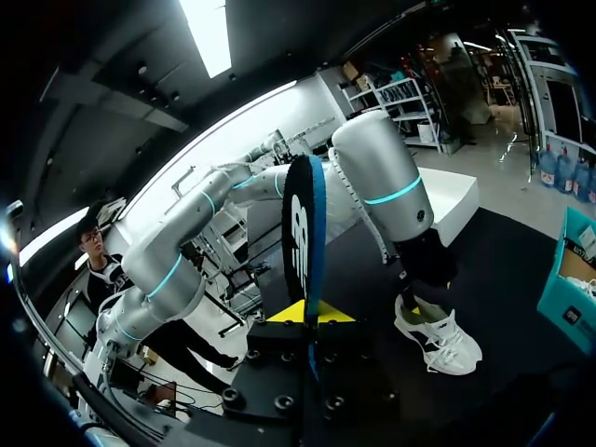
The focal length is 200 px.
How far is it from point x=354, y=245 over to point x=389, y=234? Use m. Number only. 0.59
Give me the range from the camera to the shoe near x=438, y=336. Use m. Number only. 0.30
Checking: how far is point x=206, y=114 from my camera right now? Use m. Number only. 3.61
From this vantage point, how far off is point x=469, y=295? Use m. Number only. 0.39
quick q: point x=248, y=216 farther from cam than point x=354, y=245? Yes
